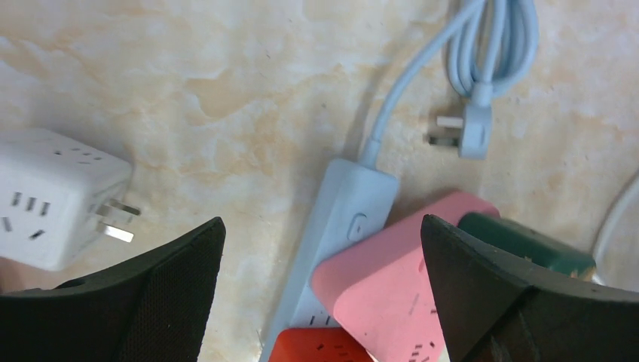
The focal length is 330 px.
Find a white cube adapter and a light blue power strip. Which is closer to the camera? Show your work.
White cube adapter: pixel (51, 194), depth ≈ 15.7 cm
Light blue power strip: pixel (340, 235), depth ≈ 20.5 cm
Comparison: 15.7 < 20.5
Closer to the camera: white cube adapter
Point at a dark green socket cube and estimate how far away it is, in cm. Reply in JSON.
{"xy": [532, 243], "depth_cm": 16.8}
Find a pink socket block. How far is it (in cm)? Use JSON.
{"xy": [403, 280], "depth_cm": 19.9}
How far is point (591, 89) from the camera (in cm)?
24.2
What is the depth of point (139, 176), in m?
0.21
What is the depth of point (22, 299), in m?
0.05
